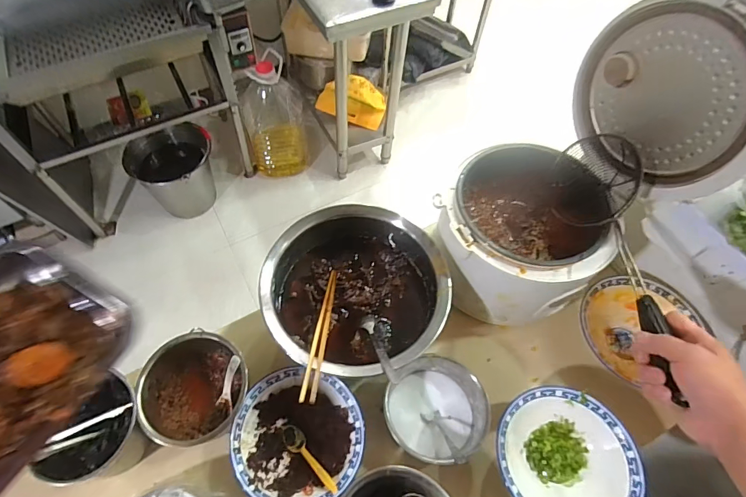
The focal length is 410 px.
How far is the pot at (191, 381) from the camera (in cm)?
65.8
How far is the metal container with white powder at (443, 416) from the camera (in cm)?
63.6
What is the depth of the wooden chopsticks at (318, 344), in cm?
62.2
